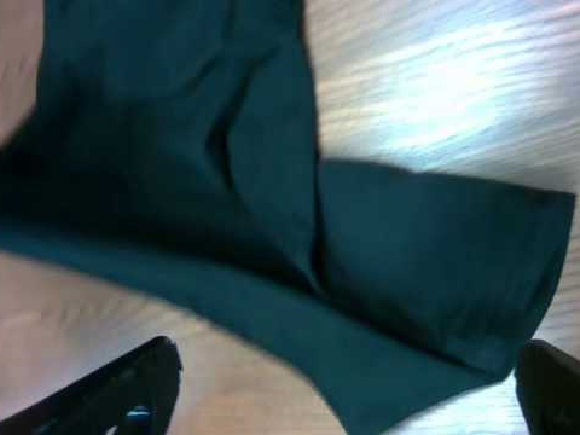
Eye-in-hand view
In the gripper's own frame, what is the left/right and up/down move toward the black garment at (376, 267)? 0.024 m to the right and 0.110 m down.
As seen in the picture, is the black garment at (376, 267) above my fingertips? Yes.
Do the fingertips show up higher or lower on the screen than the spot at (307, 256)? Lower.
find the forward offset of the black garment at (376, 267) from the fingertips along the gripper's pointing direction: 0.218 m.
